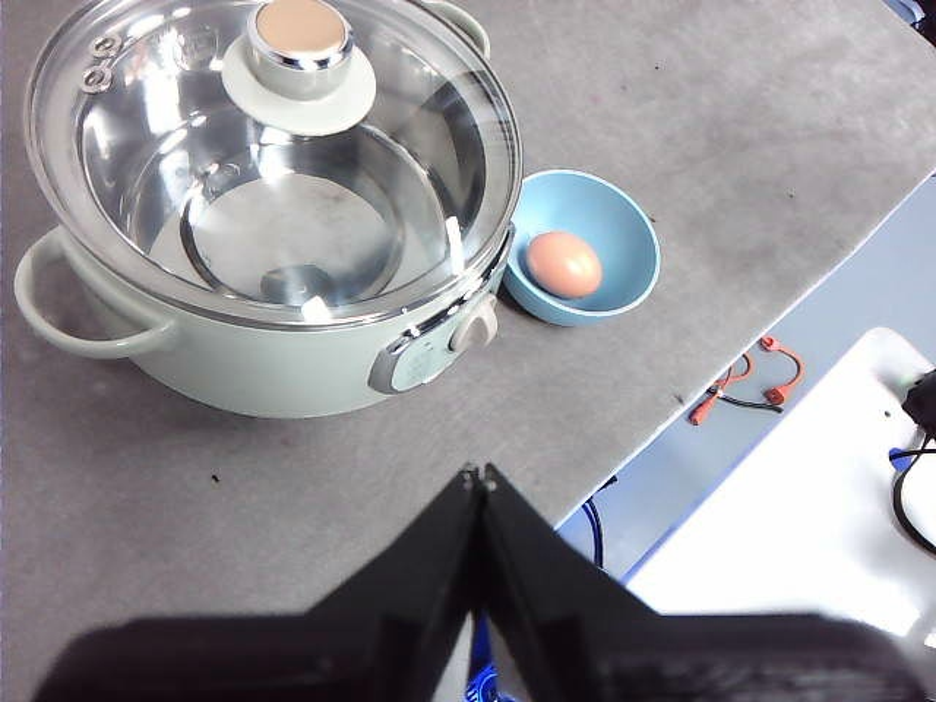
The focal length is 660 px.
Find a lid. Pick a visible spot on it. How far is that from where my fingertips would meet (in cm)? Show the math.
Where the fingertips would meet: pixel (478, 486), depth ≈ 13.3 cm
Lid: pixel (342, 204), depth ≈ 44.9 cm
Ahead = object depth − fingertip depth = 44.9 − 13.3 = 31.6 cm
Right of the fingertips ≈ -9.2 cm
Down from the fingertips ≈ -12.7 cm
Distance = √(ahead² + right² + down²) = √(31.6² + (-9.2)² + (-12.7)²) = 35.3 cm
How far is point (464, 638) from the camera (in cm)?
10.8
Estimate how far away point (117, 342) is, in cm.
29.0
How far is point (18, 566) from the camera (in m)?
0.349
